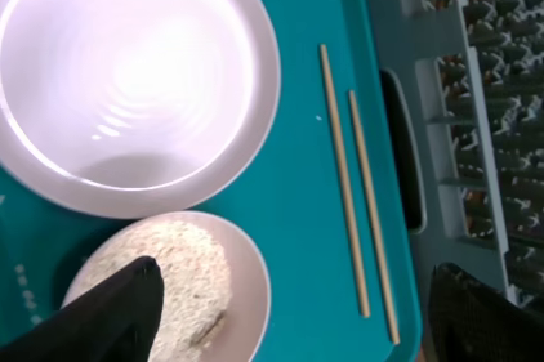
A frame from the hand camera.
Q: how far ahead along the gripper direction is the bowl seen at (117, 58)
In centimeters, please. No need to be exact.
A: 19 cm or so.
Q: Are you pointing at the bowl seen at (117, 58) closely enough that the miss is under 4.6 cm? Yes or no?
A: No.
